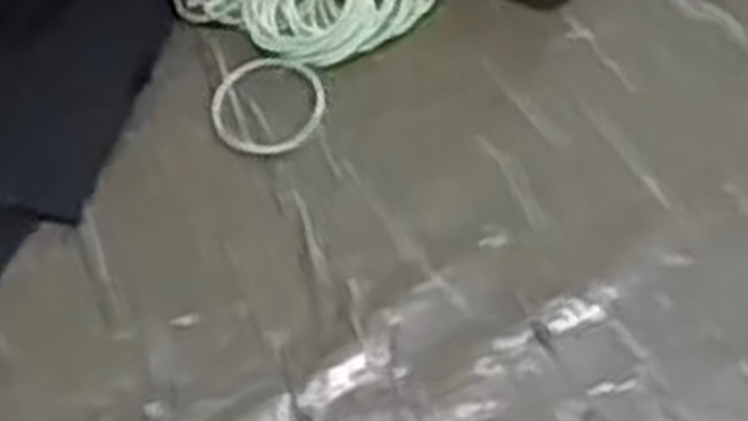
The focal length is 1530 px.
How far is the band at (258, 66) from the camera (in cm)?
55.8
